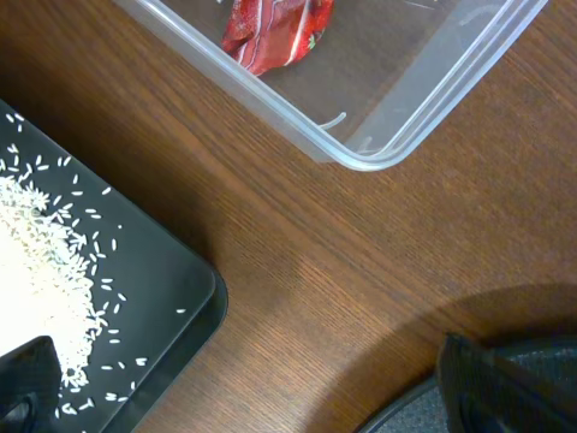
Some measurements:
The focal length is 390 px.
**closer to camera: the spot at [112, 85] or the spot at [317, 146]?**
spot at [317, 146]

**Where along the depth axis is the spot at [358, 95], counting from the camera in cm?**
25

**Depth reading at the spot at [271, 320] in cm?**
25

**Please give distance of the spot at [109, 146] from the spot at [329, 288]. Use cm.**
17

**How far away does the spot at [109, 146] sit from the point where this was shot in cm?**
24

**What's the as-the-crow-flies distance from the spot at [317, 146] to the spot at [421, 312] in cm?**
16

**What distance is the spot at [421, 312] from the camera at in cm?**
26

